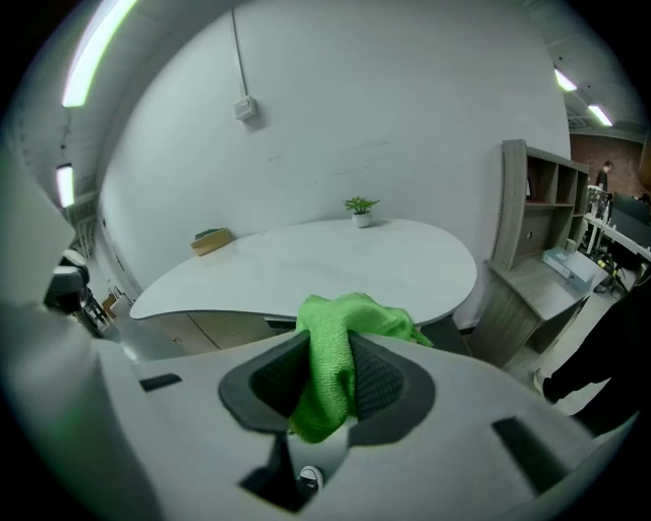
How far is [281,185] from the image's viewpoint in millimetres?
636

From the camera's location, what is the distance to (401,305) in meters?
0.18

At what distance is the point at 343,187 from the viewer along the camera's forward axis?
60.4cm

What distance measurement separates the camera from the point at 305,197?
64.7cm

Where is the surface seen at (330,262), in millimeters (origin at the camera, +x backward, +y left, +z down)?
(-322, -5, 12)

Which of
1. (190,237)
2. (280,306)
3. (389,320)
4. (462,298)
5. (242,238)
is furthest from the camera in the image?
(190,237)

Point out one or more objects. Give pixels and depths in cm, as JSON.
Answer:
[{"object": "tabletop", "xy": [305, 264], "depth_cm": 33.9}, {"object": "cloth", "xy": [341, 351], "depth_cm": 8.6}]

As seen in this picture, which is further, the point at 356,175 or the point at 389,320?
the point at 356,175

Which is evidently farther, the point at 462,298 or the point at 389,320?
the point at 462,298

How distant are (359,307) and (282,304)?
162 millimetres

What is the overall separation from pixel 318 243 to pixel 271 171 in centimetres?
45.2

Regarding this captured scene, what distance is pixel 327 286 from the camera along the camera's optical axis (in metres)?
0.25

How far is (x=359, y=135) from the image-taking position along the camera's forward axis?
49.5 cm

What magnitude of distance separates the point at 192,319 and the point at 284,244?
42.2 centimetres

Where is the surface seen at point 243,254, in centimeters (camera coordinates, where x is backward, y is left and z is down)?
(-50.4, 30.0, -0.6)

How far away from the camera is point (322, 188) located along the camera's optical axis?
61.8 centimetres

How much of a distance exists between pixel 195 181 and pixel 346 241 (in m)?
0.94

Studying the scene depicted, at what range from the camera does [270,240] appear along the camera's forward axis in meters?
0.58
